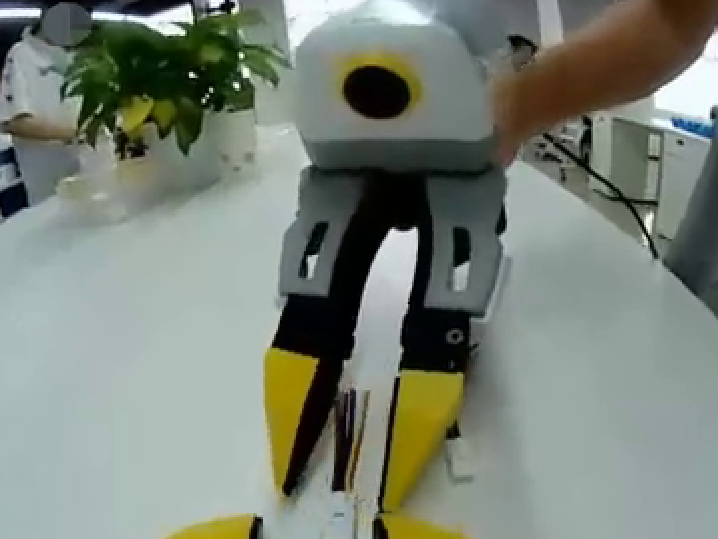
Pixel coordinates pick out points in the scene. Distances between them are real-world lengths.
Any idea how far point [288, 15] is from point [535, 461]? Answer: ~6276 mm
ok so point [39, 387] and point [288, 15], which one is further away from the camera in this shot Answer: Point [288, 15]
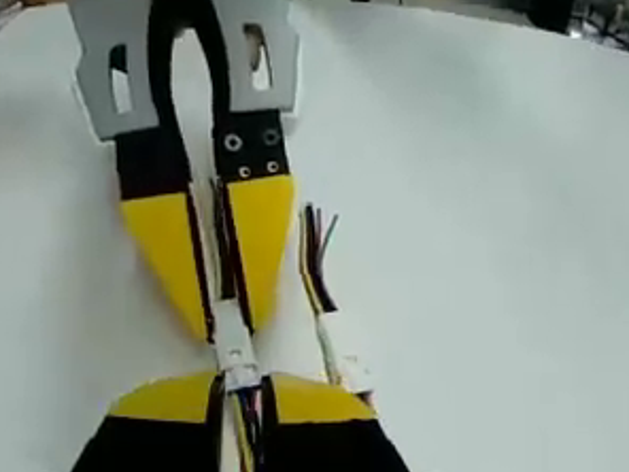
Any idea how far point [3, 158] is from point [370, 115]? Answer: ~232 mm
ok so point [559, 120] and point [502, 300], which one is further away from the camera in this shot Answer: Point [559, 120]
